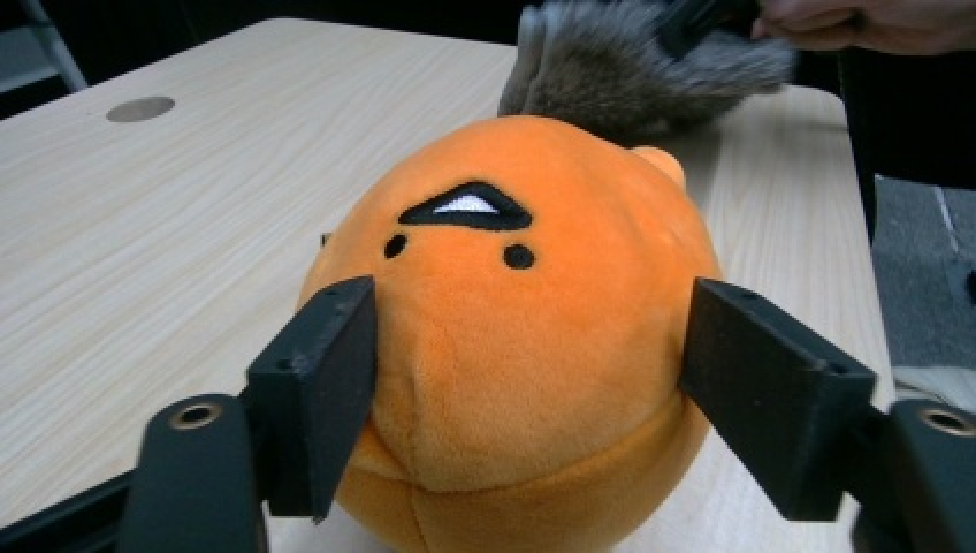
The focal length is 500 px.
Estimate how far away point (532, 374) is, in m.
0.08
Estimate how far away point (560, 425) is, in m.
0.08
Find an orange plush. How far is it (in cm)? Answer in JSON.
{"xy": [525, 236], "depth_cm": 9.2}
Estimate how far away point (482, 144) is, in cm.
10.9
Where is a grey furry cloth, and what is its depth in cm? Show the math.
Location: (595, 77)
Edge pixels: (519, 43), (745, 97)
Apparent size = sqrt((745 - 519)**2 + (97 - 43)**2) = 232 px
True size ~ 12.1 cm
Distance from the camera = focal length * true size / apparent size = 500 * 12.1 / 232 = 26.1 cm
